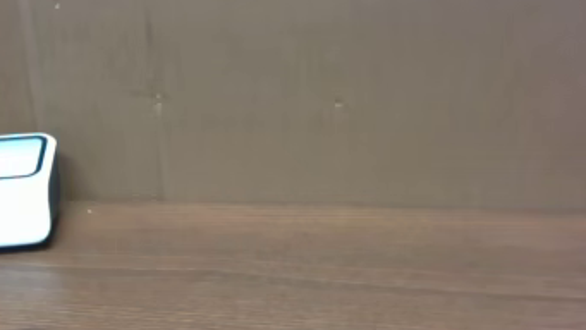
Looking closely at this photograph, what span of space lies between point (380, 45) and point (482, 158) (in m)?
0.160

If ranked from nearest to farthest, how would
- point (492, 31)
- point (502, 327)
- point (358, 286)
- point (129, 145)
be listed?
point (502, 327)
point (358, 286)
point (492, 31)
point (129, 145)

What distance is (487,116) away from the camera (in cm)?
60.2

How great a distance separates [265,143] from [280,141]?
17mm

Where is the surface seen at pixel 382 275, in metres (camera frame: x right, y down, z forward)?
(0.076, 0.097, 0.496)

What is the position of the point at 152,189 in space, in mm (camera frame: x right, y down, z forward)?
(-166, 29, 638)

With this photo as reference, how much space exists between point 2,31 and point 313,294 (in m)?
0.438

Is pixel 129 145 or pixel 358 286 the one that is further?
pixel 129 145

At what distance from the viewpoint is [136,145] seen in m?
0.621

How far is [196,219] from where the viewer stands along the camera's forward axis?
1.962ft

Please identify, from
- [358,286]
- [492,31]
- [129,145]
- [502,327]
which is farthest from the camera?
[129,145]

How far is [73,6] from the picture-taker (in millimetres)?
575

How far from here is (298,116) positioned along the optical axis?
0.607 meters

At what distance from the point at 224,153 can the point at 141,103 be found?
0.349 feet

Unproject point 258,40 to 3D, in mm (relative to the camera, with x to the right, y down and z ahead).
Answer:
(-37, -126, 583)

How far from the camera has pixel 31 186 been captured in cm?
50.7

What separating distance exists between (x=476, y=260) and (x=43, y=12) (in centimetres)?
50.0

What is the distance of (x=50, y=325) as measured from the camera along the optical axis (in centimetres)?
40.5

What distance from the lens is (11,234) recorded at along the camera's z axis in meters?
0.502

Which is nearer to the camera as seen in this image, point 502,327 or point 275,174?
point 502,327

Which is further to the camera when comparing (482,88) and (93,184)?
(93,184)

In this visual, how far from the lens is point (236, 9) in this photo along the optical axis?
0.574m

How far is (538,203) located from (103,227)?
18.14 inches
